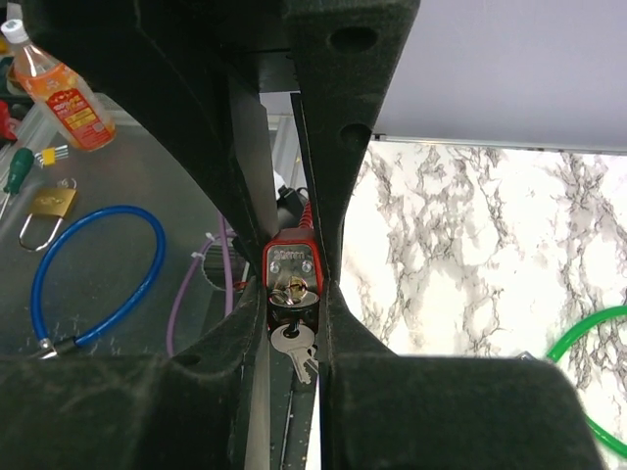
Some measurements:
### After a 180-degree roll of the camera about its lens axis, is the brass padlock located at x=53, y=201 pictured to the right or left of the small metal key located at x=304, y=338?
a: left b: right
b

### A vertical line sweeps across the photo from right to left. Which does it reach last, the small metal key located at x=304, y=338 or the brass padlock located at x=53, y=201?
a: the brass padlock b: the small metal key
a

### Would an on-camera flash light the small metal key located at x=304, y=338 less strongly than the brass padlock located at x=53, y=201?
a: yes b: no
b

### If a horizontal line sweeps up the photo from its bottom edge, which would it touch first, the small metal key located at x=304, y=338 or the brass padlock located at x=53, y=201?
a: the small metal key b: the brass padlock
a

